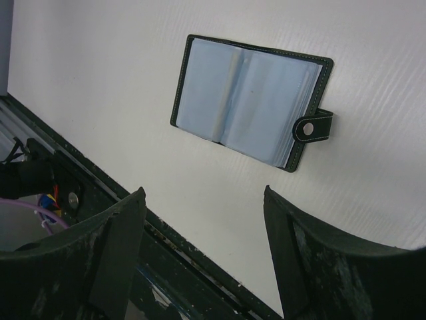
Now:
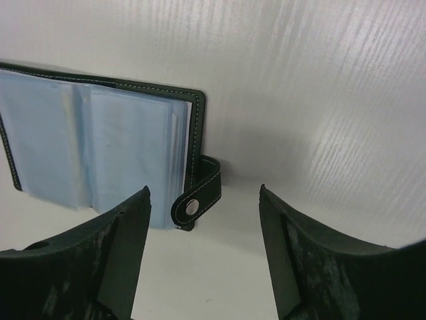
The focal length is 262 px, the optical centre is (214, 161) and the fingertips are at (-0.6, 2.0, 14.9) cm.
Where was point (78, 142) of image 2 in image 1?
[230, 89]
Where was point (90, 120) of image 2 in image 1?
[246, 72]
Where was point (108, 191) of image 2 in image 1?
[238, 127]
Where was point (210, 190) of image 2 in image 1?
[322, 125]
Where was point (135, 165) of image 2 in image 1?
[267, 107]
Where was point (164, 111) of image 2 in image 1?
[301, 68]
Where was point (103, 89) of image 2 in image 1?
[261, 53]
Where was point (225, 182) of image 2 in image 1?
[333, 130]
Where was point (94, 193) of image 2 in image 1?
[227, 129]
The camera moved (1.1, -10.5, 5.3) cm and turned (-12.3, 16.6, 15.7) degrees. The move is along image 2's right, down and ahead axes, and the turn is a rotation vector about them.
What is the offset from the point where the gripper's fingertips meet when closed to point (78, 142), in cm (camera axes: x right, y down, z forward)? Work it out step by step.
Match in image 1: (230, 89)
Lens distortion: small
Corrected for the turn = (230, 89) rotated by (12.3, -16.6, -15.7) degrees = (120, 29)
Shift in y = 29 − 142 = -113 px
Pixels from centre = 29 − 161 = -132 px
Depth = (focal length × move down − pixels from centre × move ahead) ÷ shift = (262 × (-10.5) − (-132) × 5.3) ÷ (-113) = (-2751 − (-699.6)) ÷ (-113) = -2051.4 ÷ (-113) = 18.2 cm
Right of the camera = (x − centre x) × depth ÷ focal length = (78 − 214) × 18.2 ÷ 262 = -9.4 cm
Down from the camera = (y − centre y) × depth ÷ focal length = (142 − 161) × 18.2 ÷ 262 = -1.3 cm
Offset = (right, down, depth) − fingertips = (-9.4, -1.3, 18.2) − (-0.6, 2.0, 14.9) = (-8.8, -3.3, 3.3) cm
Would closing now pinch that exact spot? no
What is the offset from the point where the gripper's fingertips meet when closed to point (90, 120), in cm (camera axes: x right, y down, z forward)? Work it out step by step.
Match in image 1: (246, 72)
Lens distortion: small
Corrected for the turn = (246, 72) rotated by (12.3, -16.6, -15.7) degrees = (132, 6)
Shift in y = 6 − 120 = -114 px
Pixels from centre = 6 − 161 = -155 px
Depth = (focal length × move down − pixels from centre × move ahead) ÷ shift = (262 × (-10.5) − (-155) × 5.3) ÷ (-114) = (-2751 − (-821.5)) ÷ (-114) = -1929.5 ÷ (-114) = 16.9 cm
Right of the camera = (x − centre x) × depth ÷ focal length = (90 − 214) × 16.9 ÷ 262 = -8.0 cm
Down from the camera = (y − centre y) × depth ÷ focal length = (120 − 161) × 16.9 ÷ 262 = -2.6 cm
Offset = (right, down, depth) − fingertips = (-8.0, -2.6, 16.9) − (-0.6, 2.0, 14.9) = (-7.4, -4.6, 2.0) cm
Would closing now pinch that exact spot? no
